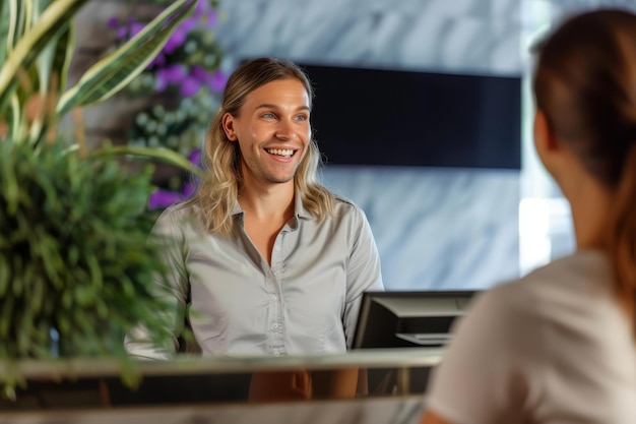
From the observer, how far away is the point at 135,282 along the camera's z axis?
1217 mm

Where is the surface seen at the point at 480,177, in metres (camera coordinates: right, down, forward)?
(0.95, -0.20, 5.16)

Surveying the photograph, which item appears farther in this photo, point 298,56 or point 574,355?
point 298,56

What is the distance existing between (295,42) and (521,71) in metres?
1.43

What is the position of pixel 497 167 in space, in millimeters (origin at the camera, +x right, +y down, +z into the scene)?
(1056, -263, 5156)

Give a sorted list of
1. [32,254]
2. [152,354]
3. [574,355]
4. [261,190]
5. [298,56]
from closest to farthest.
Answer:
1. [574,355]
2. [32,254]
3. [152,354]
4. [261,190]
5. [298,56]

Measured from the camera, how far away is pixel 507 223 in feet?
17.1

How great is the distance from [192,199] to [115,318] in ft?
4.72

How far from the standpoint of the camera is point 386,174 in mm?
4984

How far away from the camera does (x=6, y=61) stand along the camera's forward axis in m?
1.44

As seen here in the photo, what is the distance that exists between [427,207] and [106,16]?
2067 mm

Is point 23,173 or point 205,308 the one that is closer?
point 23,173

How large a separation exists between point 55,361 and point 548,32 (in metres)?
0.78

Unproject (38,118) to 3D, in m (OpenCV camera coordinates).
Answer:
(-0.42, -0.14, 1.33)

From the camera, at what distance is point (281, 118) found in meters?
2.59

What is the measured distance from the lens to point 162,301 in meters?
1.23

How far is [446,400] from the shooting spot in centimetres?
96

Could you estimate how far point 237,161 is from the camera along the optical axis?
2.68 meters

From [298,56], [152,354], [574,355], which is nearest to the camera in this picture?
[574,355]

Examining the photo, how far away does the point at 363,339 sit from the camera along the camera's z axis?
5.82 feet

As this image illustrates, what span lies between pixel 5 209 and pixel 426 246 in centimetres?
403

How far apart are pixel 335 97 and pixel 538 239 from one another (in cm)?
162

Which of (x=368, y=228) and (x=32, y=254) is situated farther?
(x=368, y=228)
